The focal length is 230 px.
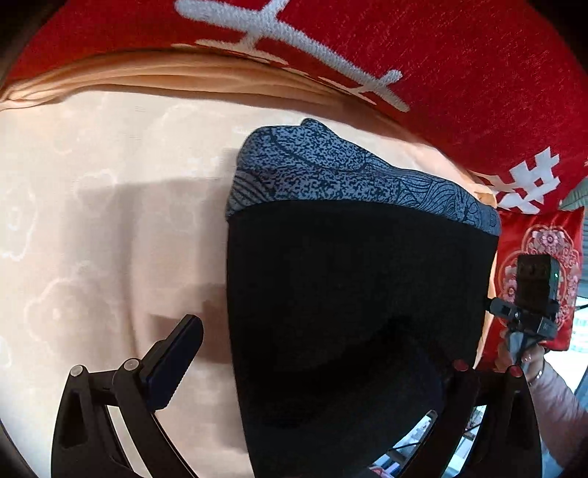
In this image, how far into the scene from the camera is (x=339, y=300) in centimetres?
11.1

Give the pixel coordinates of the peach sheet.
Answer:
(92, 228)

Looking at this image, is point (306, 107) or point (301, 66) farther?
point (306, 107)

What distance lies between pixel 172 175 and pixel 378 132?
201 millimetres

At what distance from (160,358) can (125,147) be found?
0.123 metres

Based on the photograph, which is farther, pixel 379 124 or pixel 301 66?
pixel 379 124

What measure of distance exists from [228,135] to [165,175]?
2.02 inches

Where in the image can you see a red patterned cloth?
(540,250)

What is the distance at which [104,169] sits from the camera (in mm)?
98

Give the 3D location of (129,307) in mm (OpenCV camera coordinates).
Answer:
(-99, 35, 109)

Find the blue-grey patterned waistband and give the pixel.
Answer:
(330, 176)

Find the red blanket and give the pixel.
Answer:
(441, 55)

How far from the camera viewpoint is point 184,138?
12.3 centimetres

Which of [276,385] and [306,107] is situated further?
[306,107]

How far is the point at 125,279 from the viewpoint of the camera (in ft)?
0.357

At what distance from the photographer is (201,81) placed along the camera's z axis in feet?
0.388

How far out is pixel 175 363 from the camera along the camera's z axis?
7.8 cm

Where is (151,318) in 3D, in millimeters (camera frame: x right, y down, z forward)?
(-87, 42, 117)

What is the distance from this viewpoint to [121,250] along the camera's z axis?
107 mm

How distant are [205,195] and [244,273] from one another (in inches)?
2.43

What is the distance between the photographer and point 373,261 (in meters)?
0.118
